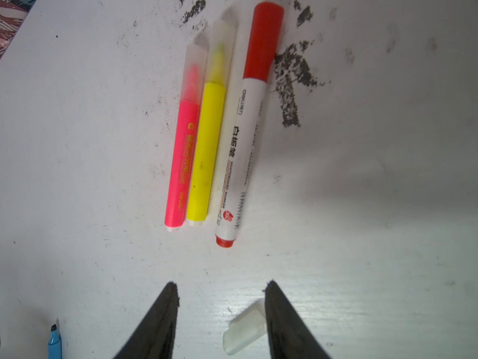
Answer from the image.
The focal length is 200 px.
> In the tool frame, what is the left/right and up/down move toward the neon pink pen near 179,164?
The sideways and vertical offset from the gripper's axis to the neon pink pen near 179,164 is 33 mm left and 26 mm up.
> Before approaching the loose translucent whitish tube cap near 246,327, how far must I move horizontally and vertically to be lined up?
18 mm right and 74 mm down should do it.
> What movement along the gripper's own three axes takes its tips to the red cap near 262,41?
Approximately 23 mm right, 102 mm up and 76 mm forward.
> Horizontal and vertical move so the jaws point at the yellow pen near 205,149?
You'd go 12 mm left and 40 mm up.
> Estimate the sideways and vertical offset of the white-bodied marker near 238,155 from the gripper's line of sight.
Move the gripper 11 mm right and 42 mm up.
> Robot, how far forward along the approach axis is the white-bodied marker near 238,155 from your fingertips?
Roughly 60 mm.
